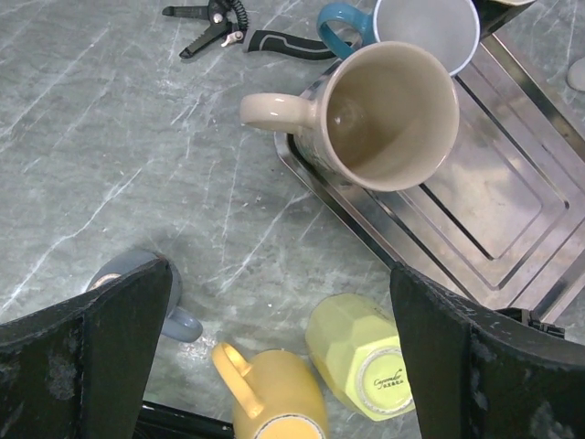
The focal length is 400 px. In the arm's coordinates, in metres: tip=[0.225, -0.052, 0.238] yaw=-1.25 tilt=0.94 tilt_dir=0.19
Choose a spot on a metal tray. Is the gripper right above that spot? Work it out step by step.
Metal tray: at (510, 228)
Where the gripper would land: (245, 248)
Error right in the picture ≈ 0.277 m
Error up in the picture ≈ 0.024 m
Picture right, in the arm's axes = (cos(yaw), sin(yaw)) = (cos(-1.25), sin(-1.25)) = (0.315, -0.949)
Picture up, in the arm's axes = (-sin(yaw), cos(yaw)) = (0.949, 0.315)
Move = error right · picture right + error up · picture up = 0.277 · (0.315, -0.949) + 0.024 · (0.949, 0.315) = (0.110, -0.255) m
Goal = tip + move = (0.225, -0.052) + (0.110, -0.255) = (0.335, -0.307) m
Length of the move = √(0.110² + (-0.255)²) = 0.278 m
Lined up (within 0.02 m)? 0.278 ≥ 0.02, so no
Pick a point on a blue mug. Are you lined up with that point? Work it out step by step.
Blue mug: at (434, 25)
Where the gripper would land: (245, 248)
Error right in the picture ≈ 0.137 m
Error up in the picture ≈ 0.177 m
Picture right, in the arm's axes = (cos(yaw), sin(yaw)) = (cos(-1.25), sin(-1.25)) = (0.315, -0.949)
Picture up, in the arm's axes = (-sin(yaw), cos(yaw)) = (0.949, 0.315)
Move = error right · picture right + error up · picture up = 0.137 · (0.315, -0.949) + 0.177 · (0.949, 0.315) = (0.211, -0.074) m
Goal = tip + move = (0.225, -0.052) + (0.211, -0.074) = (0.436, -0.126) m
Length of the move = √(0.211² + (-0.074)²) = 0.224 m
Lined up (within 0.02 m)? 0.224 ≥ 0.02, so no
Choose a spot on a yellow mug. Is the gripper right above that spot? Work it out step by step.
Yellow mug: at (354, 345)
Where the gripper would land: (245, 248)
Error right in the picture ≈ 0.074 m
Error up in the picture ≈ -0.067 m
Picture right, in the arm's axes = (cos(yaw), sin(yaw)) = (cos(-1.25), sin(-1.25)) = (0.315, -0.949)
Picture up, in the arm's axes = (-sin(yaw), cos(yaw)) = (0.949, 0.315)
Move = error right · picture right + error up · picture up = 0.074 · (0.315, -0.949) + (-0.067) · (0.949, 0.315) = (-0.040, -0.091) m
Goal = tip + move = (0.225, -0.052) + (-0.040, -0.091) = (0.185, -0.143) m
Length of the move = √((-0.040)² + (-0.091)²) = 0.099 m
Lined up (within 0.02 m)? 0.099 ≥ 0.02, so no
